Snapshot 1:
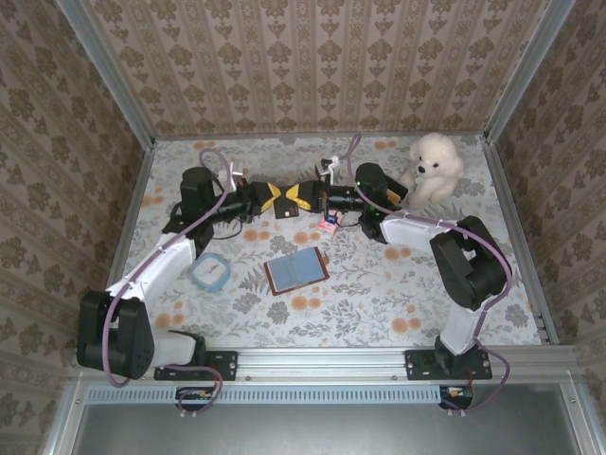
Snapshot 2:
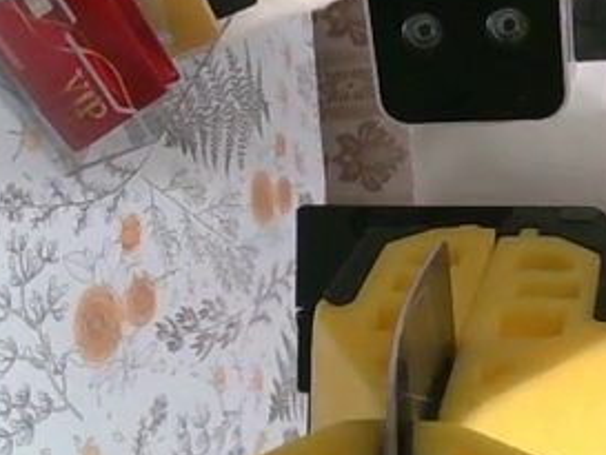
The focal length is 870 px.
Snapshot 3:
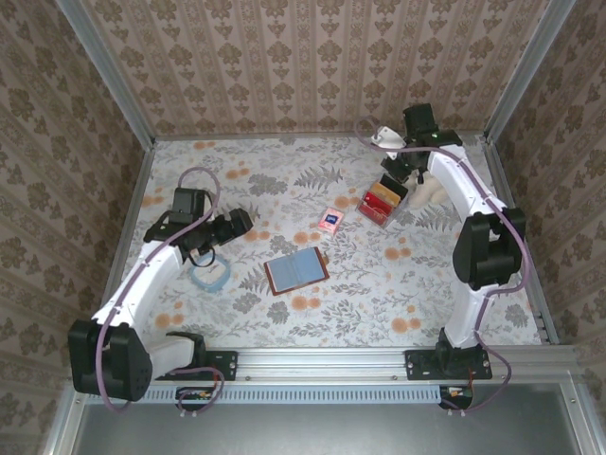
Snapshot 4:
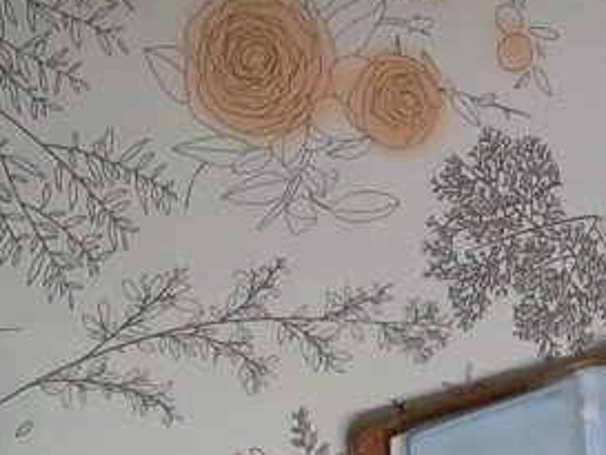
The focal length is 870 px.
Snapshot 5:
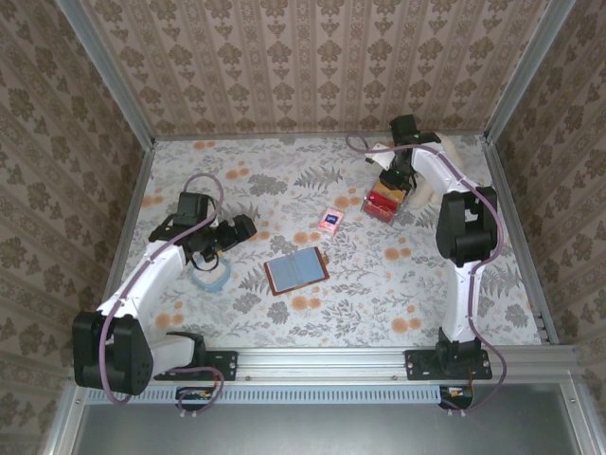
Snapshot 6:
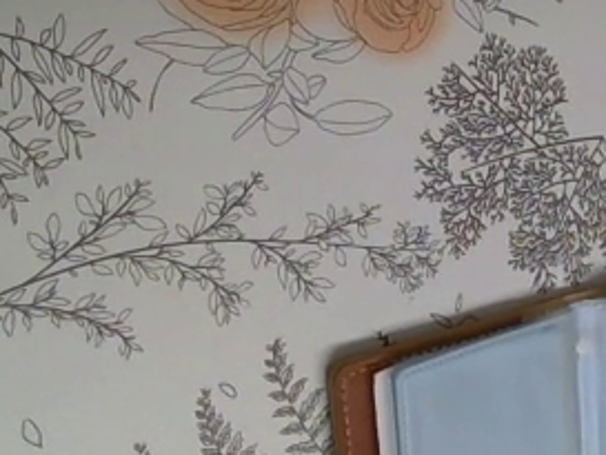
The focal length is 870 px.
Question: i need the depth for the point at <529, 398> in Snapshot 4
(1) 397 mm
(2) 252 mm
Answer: (2) 252 mm

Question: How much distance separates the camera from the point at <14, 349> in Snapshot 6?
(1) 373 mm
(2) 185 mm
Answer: (2) 185 mm

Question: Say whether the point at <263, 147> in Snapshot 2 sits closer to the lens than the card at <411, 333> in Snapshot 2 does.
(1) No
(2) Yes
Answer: (1) No

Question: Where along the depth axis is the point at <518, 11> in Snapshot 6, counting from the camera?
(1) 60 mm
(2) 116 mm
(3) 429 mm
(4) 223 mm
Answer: (4) 223 mm

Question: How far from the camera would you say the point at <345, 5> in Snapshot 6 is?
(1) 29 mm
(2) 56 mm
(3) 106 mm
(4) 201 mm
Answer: (4) 201 mm

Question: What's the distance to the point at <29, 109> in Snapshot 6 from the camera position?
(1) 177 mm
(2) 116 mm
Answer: (1) 177 mm

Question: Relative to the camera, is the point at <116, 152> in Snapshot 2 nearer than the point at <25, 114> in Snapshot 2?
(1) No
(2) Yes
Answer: (1) No

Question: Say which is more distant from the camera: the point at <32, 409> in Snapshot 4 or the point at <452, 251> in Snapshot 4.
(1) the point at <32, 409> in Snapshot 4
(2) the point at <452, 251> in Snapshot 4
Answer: (2) the point at <452, 251> in Snapshot 4

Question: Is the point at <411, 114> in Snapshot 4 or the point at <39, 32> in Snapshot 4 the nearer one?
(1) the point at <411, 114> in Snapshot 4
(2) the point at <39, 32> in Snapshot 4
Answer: (2) the point at <39, 32> in Snapshot 4

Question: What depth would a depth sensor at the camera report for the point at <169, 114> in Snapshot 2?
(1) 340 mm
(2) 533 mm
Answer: (2) 533 mm

